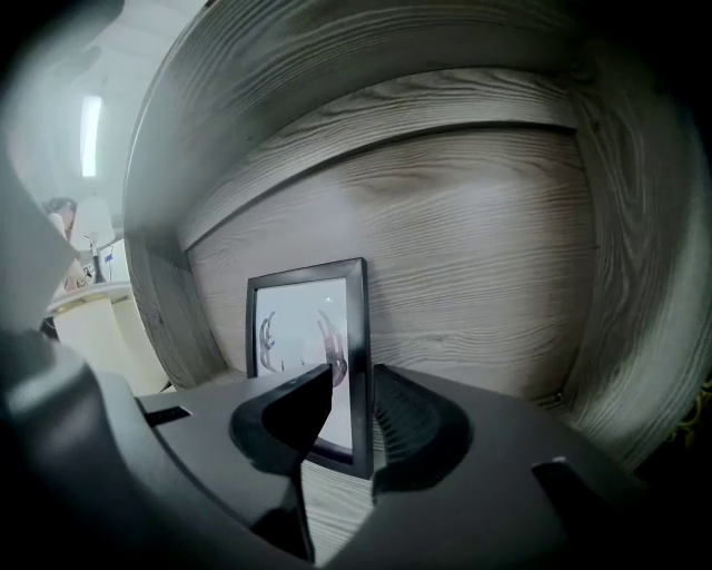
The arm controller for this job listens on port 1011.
distance camera the point at (328,438)
I need it in metres. Roughly is fine.
Close to 0.12 m.
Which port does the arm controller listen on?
port 1011
The back panel located at (468,246): more than 0.2 m from the lens or not? True or false?
False
What's the depth of the point at (385,164) in this frame? I need it in metres. Roughly is fine.
Around 0.12 m.
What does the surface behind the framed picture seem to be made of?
grey wood or wood-look board
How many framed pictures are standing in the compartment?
There is one framed picture.
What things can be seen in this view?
picture frame, wooden shelf, gripper jaws, table lamp, ceiling light
Estimate the distance from the camera to the point at (366,330). I need it in metres. Roughly is fine.
About 0.13 m from the camera.
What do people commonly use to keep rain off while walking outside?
an umbrella
